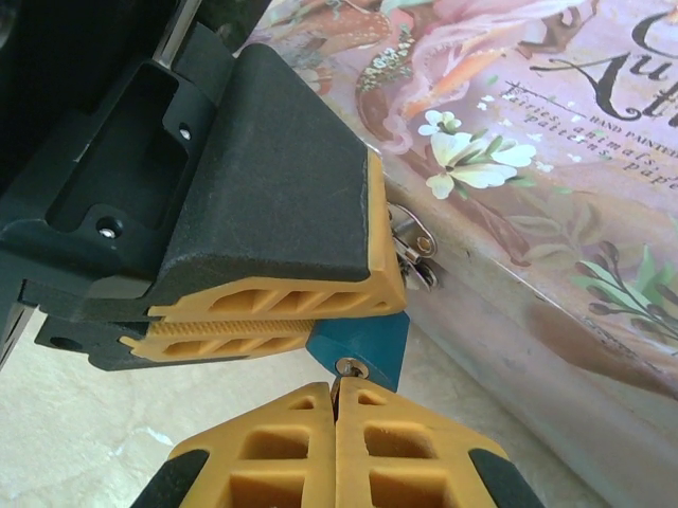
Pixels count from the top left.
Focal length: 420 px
[request] Which is further off, point [207, 41] or the pink illustrated tin at [551, 159]?
[reply] pink illustrated tin at [551, 159]
[request] Based on this photo, what's the distance between point [459, 42] and the pink illustrated tin at [551, 159]? (in m) Digits only.
[reply] 0.067
[request] Along the viewing direction, how far away is the small blue padlock at [360, 343]? (in m) Digits only.
[reply] 0.099
[request] How far is point [408, 65] from where the picture was taken? (in m) Digits only.
[reply] 0.151
[request] Compare the depth of point [424, 112] and point [514, 260]; which is closer to the camera?
[reply] point [514, 260]
[request] Verify: point [459, 42] has smaller depth from the camera than point [440, 195]. Yes or no?
[reply] No
